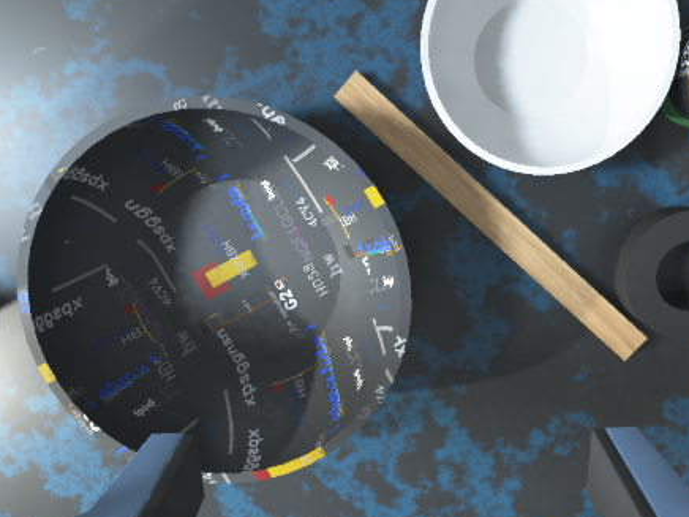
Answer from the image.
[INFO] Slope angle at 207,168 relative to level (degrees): 42 degrees
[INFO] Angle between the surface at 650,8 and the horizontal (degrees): 72 degrees
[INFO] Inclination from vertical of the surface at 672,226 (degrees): 89 degrees
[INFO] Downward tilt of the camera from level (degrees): 78 degrees
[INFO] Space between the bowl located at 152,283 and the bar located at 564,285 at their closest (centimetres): 2.6 cm
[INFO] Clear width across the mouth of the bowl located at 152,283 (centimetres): 15.0 cm
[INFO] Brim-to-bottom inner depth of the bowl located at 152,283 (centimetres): 5.0 cm
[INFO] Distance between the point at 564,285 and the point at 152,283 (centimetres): 19.7 cm
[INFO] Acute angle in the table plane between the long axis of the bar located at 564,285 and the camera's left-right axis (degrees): 41 degrees
